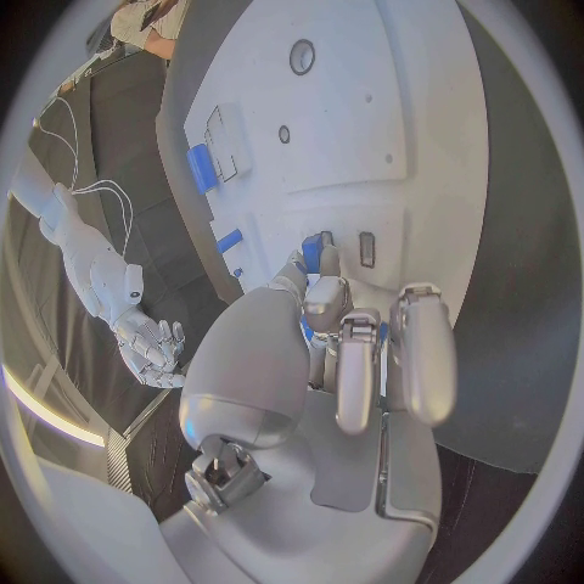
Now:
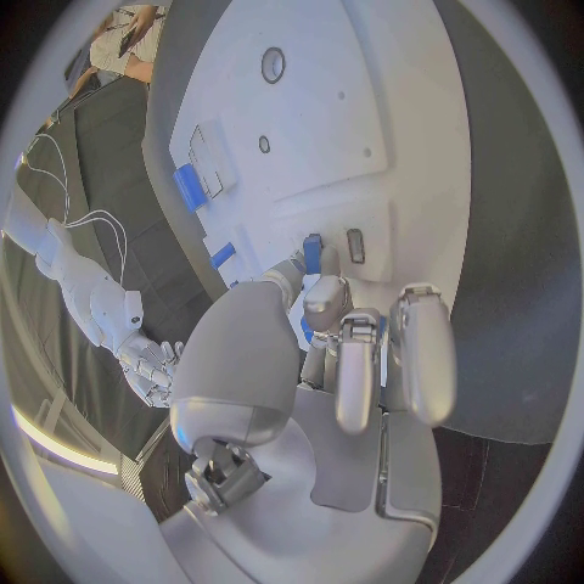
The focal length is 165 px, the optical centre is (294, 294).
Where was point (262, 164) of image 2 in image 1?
[279, 154]
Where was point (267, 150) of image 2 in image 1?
[286, 140]
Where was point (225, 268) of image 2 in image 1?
[230, 254]
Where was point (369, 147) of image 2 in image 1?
[391, 154]
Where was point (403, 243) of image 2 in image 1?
[414, 254]
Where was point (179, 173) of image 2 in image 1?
[192, 152]
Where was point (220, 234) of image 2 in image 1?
[229, 219]
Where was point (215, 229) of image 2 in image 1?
[224, 213]
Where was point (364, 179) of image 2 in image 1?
[382, 184]
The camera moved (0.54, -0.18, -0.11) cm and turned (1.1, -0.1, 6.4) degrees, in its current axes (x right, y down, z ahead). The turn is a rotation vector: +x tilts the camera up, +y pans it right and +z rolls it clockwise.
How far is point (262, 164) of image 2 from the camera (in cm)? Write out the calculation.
Same point in image 1: (279, 154)
Lens distortion: too large to triangulate
Depth ≈ 12.9 cm
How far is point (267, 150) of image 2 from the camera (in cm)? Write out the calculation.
Same point in image 1: (286, 140)
Lens distortion: too large to triangulate
Depth ≈ 11.6 cm
